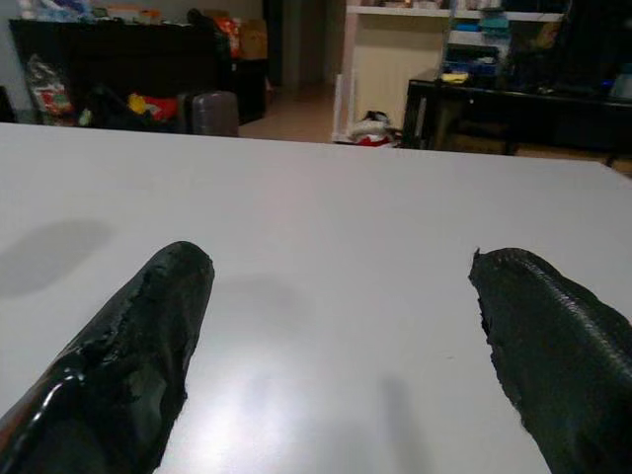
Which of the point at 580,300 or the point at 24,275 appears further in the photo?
the point at 24,275

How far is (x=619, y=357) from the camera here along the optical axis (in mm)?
63

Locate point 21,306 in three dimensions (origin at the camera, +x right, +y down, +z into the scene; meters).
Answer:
(-0.205, 0.050, 0.278)

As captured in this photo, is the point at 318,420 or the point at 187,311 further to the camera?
the point at 318,420

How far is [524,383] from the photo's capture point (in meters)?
0.08

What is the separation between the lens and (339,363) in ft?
0.78

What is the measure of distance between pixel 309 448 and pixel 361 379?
0.170 ft

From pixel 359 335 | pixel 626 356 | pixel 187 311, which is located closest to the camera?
pixel 626 356

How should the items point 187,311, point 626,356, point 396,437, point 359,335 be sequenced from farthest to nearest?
point 359,335 → point 396,437 → point 187,311 → point 626,356

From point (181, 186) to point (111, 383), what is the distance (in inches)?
17.90

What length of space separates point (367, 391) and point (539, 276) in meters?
0.16

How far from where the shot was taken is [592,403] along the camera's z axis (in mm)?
64

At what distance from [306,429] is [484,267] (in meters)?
0.14

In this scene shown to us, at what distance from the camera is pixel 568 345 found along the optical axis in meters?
0.07

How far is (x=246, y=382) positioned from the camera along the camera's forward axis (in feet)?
0.73

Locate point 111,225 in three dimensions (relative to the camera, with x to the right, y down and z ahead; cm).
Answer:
(-20.0, -0.9, 39.2)

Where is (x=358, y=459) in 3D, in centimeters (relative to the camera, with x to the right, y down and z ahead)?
(2.1, 10.5, 18.6)

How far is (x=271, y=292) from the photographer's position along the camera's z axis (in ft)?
0.98

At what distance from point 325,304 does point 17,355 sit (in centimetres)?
19.3

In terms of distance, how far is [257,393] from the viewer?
21.7cm

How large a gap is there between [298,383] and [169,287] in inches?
6.42

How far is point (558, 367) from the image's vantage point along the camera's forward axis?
0.07 metres
